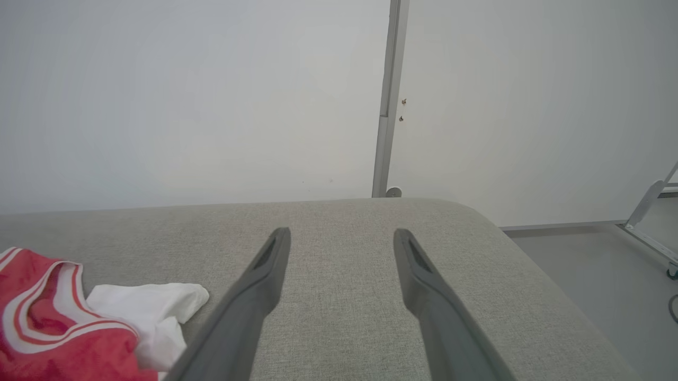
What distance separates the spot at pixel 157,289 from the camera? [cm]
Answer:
Around 23.3 cm.
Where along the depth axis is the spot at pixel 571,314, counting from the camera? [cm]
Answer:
Roughly 25.4 cm.
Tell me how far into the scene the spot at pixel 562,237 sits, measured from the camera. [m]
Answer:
The depth is 0.903 m.
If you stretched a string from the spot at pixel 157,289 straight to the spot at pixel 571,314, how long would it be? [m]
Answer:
Approximately 0.396 m.
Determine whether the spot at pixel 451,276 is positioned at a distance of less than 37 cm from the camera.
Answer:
Yes
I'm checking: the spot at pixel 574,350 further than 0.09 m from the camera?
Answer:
Yes
